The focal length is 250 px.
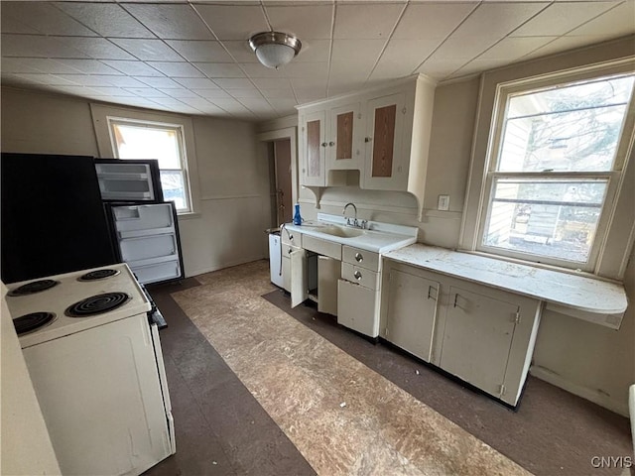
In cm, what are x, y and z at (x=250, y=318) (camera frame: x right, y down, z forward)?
(-72, 87, 271)

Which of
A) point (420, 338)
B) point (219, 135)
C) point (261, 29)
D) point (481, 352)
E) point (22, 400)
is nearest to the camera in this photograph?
point (22, 400)

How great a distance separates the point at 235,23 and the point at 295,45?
0.34 metres

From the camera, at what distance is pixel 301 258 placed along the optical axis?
2.70 metres

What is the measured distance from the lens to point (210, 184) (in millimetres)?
3824

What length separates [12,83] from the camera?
223 centimetres

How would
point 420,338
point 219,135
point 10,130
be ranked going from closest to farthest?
point 420,338 → point 10,130 → point 219,135

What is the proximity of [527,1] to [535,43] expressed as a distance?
0.55m

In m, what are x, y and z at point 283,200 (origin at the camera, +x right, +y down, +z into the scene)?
(-0.60, -0.65, 4.41)

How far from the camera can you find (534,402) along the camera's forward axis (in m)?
1.72

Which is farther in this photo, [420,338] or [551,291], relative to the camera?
[420,338]

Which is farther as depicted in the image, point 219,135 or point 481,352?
point 219,135

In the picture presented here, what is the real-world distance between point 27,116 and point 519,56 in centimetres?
424

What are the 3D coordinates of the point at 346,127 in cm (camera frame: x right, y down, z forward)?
(29, -108, 248)

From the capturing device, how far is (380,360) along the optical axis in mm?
2104

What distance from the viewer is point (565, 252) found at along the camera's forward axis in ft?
5.83

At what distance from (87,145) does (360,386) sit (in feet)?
12.2

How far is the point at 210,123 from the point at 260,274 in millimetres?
2339

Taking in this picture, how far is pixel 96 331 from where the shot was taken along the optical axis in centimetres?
110

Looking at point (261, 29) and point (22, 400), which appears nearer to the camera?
point (22, 400)

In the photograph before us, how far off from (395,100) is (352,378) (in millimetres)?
2251

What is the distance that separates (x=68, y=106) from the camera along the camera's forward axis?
2664mm

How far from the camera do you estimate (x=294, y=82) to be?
216cm
